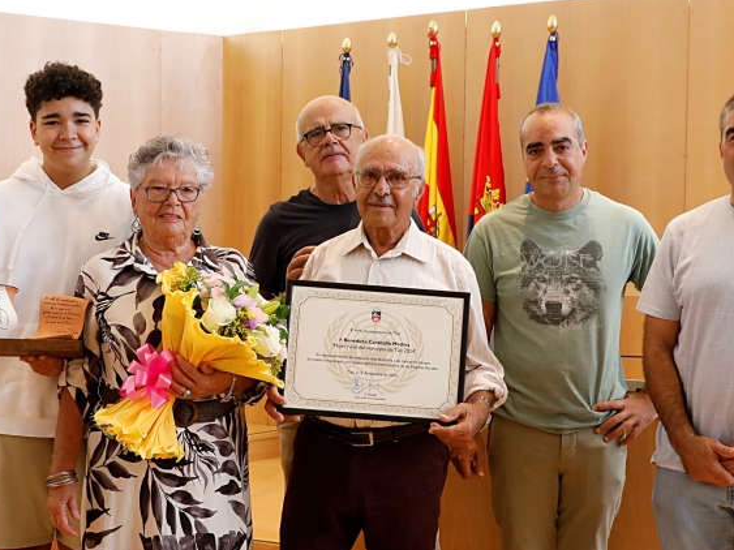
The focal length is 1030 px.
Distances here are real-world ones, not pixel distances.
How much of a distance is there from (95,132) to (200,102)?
178 inches

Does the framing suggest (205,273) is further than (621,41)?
No

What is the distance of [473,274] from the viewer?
8.14 ft

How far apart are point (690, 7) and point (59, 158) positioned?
13.7ft

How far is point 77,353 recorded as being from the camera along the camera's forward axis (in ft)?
7.34

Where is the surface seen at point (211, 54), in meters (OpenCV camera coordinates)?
(-1.05, -1.49, 7.03)

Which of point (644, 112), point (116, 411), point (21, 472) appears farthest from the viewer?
point (644, 112)

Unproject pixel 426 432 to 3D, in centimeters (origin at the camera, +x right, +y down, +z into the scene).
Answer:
(14, 36, 236)

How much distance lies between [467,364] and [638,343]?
310 cm

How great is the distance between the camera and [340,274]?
2.41 meters

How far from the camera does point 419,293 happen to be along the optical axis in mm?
2296

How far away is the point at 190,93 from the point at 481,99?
2014 mm

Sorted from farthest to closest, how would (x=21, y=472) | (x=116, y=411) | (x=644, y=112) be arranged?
(x=644, y=112)
(x=21, y=472)
(x=116, y=411)

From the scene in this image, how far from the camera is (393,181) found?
7.67ft

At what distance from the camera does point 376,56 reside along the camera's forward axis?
651 cm

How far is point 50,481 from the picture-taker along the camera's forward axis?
2302 mm

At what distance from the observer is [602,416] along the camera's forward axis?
2.55 meters

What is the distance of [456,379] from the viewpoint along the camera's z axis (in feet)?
7.44

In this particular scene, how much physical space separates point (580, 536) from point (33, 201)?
1583mm

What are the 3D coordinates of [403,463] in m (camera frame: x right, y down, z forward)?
(0.08, 0.43, 2.33)

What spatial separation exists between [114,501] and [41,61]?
4.78 meters

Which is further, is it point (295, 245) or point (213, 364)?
point (295, 245)

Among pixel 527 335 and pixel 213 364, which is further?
pixel 527 335
